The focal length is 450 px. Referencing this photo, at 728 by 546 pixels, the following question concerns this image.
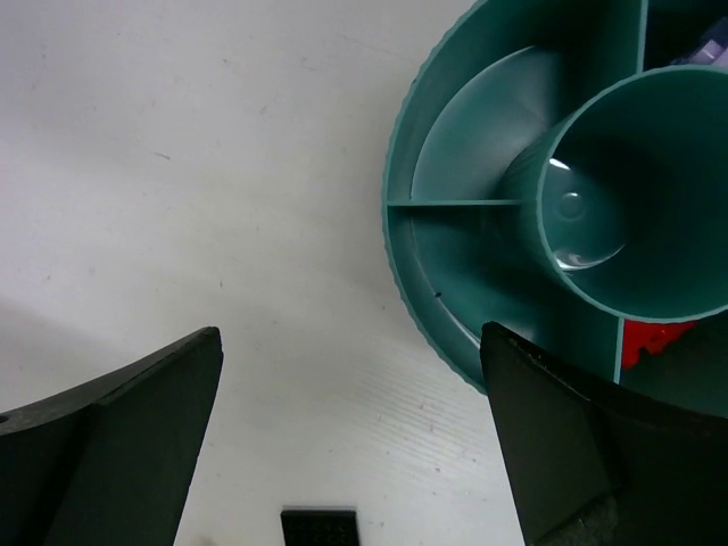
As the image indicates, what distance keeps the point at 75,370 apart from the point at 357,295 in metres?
0.197

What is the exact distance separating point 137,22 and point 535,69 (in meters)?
0.218

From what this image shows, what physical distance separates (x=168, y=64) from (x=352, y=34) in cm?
10.6

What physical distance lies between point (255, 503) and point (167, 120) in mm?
238

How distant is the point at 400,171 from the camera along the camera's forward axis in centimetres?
16.8

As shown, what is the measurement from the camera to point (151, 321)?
276 mm

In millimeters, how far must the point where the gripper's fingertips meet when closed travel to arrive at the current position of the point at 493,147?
106

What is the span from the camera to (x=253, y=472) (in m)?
0.279

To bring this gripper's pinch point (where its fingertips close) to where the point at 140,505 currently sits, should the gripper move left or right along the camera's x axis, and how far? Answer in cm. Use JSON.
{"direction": "left", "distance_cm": 4.4}

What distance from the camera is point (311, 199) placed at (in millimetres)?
247

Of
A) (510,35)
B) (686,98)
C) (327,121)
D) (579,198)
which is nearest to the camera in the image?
(686,98)

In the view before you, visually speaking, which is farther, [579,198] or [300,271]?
[300,271]

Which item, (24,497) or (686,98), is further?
(686,98)

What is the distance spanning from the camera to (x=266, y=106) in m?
0.244

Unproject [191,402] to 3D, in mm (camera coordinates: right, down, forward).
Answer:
(-48, 35, 124)

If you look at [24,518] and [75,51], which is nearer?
[24,518]

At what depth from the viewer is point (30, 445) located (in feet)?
0.214

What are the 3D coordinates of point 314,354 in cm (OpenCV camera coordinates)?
(-3.0, 4.5, 26.0)

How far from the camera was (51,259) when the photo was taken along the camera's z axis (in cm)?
28.3

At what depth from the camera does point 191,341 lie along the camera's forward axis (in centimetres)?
12.7

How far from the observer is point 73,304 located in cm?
28.5

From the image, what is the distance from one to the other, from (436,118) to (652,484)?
0.544ft

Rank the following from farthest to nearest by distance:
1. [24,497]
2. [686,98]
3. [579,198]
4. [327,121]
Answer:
[327,121], [579,198], [686,98], [24,497]

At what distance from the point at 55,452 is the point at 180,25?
0.249 m

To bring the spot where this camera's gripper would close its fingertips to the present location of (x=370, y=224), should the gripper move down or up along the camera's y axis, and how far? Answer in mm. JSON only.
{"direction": "up", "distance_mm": 47}

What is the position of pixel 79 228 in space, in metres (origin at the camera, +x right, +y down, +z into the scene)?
(-0.178, -0.030, 0.276)

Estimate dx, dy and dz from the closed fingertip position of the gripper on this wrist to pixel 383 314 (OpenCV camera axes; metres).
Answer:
(0.015, 0.002, 0.100)
